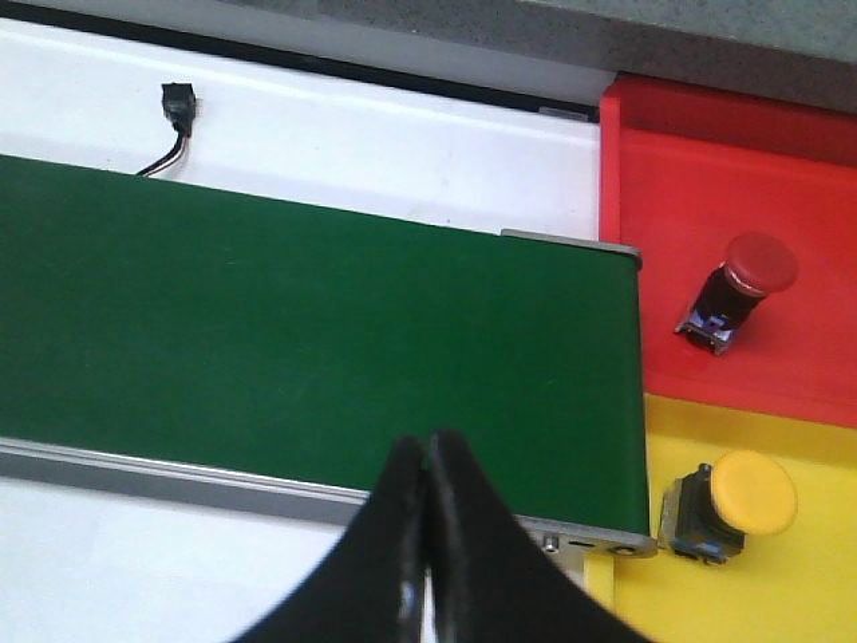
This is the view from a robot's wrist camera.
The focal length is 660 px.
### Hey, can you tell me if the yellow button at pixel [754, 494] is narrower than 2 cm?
nope

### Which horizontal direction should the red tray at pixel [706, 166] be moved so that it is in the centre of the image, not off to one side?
left

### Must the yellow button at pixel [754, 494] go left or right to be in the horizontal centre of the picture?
left

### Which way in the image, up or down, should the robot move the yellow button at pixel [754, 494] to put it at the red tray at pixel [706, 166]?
up

